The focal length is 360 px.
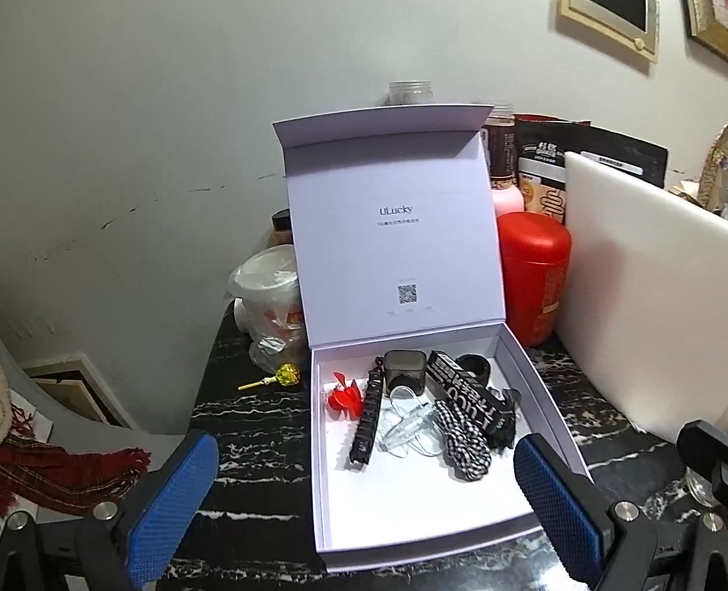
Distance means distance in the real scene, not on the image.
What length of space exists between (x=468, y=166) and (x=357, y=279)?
18.1 centimetres

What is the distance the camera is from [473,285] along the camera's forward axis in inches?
15.35

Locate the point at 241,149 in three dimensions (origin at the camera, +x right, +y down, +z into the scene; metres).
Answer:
(-0.183, -0.224, 0.494)

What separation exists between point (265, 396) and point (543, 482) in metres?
0.376

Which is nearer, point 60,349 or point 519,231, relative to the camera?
point 519,231

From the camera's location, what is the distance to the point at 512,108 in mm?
400

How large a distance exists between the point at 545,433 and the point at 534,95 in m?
0.496

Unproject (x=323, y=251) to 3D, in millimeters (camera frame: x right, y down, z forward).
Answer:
(-43, -47, 381)

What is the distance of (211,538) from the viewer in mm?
260

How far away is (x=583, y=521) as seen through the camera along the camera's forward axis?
61mm

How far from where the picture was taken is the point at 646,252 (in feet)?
0.873

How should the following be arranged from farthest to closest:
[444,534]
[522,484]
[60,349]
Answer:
[60,349]
[444,534]
[522,484]

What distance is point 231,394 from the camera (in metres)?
0.419

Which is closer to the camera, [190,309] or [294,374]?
[294,374]

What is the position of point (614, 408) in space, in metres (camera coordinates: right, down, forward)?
(0.295, 0.125, 0.334)

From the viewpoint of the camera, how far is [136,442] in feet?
2.199

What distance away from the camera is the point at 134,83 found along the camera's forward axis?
405 mm

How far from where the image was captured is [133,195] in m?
0.505

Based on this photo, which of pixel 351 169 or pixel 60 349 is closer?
pixel 351 169

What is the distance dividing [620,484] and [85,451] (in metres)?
0.981

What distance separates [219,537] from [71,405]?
0.770 m

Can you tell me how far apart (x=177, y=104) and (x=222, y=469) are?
507 millimetres

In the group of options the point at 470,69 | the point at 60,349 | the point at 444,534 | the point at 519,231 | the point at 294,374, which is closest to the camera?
the point at 444,534
